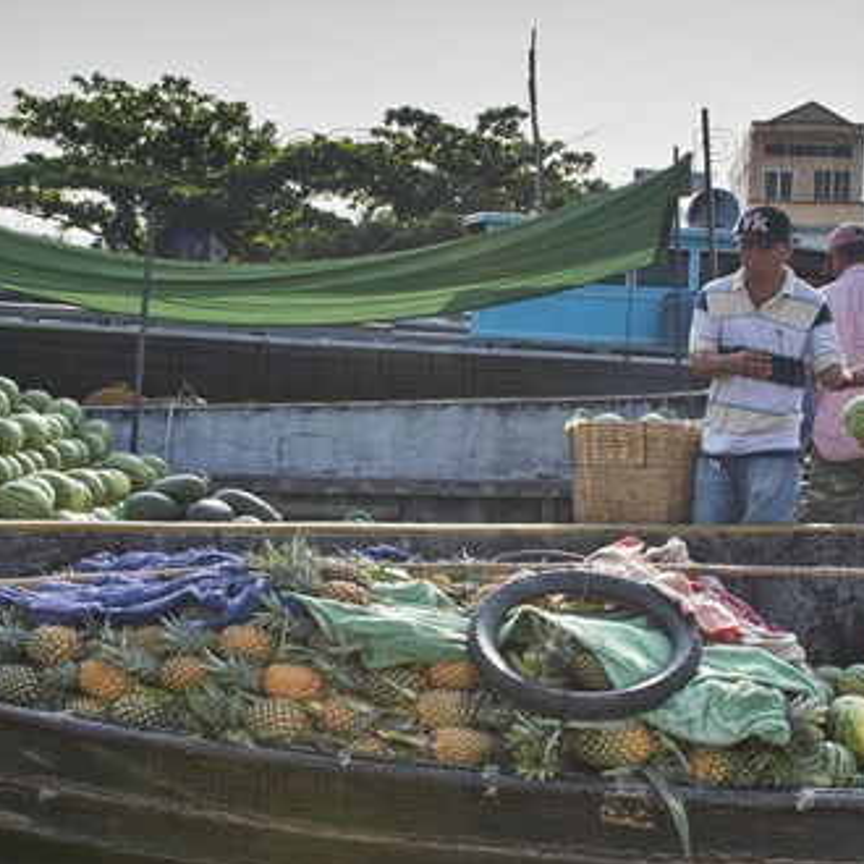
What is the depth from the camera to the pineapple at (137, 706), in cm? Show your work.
Edges: (111, 706), (169, 706)
Physical size across the view ≈ 19.3 cm
Apparent size = 169 - 111 = 58 px
Focal length ≈ 1400 px
Distance from the camera = focal length · physical size / apparent size = 1400 · 19.3 / 58 = 465.9 cm
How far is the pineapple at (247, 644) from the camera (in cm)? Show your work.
Edges: (217, 635), (276, 650)
Physical size across the view ≈ 20.5 cm
Apparent size = √((276 - 217)² + (650 - 635)²) = 61 px
Distance from the camera = focal length · physical size / apparent size = 1400 · 20.5 / 61 = 470.5 cm
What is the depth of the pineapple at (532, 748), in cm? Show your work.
Edges: (534, 717), (534, 779)
Physical size across the view ≈ 19.2 cm
Apparent size = 779 - 717 = 62 px
Distance from the camera = focal length · physical size / apparent size = 1400 · 19.2 / 62 = 433.5 cm
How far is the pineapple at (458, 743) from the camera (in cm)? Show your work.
Edges: (428, 745), (496, 747)
Physical size across the view ≈ 21.5 cm
Apparent size = √((496 - 428)² + (747 - 745)²) = 68 px
Distance from the camera = focal length · physical size / apparent size = 1400 · 21.5 / 68 = 442.6 cm
